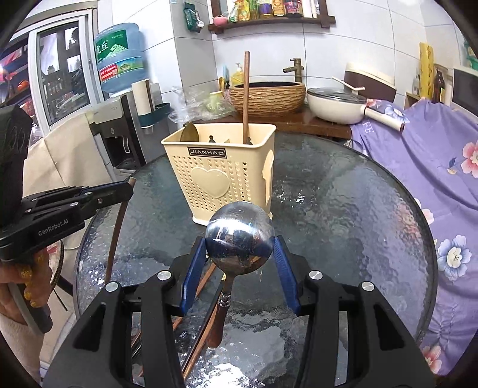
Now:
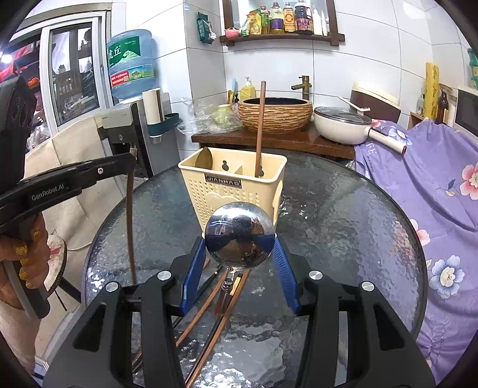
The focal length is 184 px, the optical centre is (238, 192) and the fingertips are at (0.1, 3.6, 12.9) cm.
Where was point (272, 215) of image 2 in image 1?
[263, 188]
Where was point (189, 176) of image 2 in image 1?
[173, 152]
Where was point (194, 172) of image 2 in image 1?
[177, 146]
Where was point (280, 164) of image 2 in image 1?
[268, 131]
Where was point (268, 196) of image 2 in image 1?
[257, 164]
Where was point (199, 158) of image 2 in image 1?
[184, 135]
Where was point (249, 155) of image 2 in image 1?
[236, 126]
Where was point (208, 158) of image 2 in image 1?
[194, 135]
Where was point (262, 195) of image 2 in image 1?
[250, 163]
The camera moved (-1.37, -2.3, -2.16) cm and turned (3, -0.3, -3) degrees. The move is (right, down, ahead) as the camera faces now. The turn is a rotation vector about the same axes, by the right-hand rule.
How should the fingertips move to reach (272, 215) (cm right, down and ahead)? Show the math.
In image 1: (263, 188)
Lens distortion: too large to triangulate
Depth by eye ≈ 24.8 cm
Right of the camera = (x - centre x) × depth / focal length = (272 - 238) × 24.8 / 184 = 4.6 cm
Down from the camera = (y - centre y) × depth / focal length = (215 - 192) × 24.8 / 184 = 3.1 cm
Offset = (right, down, depth) - fingertips = (4.6, 3.1, 24.8) - (0.1, 3.6, 12.9) = (4.5, -0.5, 11.9) cm
If I closed now, would that point be between the fingertips? no
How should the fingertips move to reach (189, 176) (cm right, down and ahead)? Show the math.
In image 1: (173, 152)
Lens distortion: too large to triangulate
Depth by eye ≈ 25.7 cm
Right of the camera ≈ -7.0 cm
Down from the camera ≈ -2.3 cm
Offset = (right, down, depth) - fingertips = (-7.0, -2.3, 25.7) - (0.1, 3.6, 12.9) = (-7.1, -5.9, 12.8) cm
If I closed now, would that point be between the fingertips? no
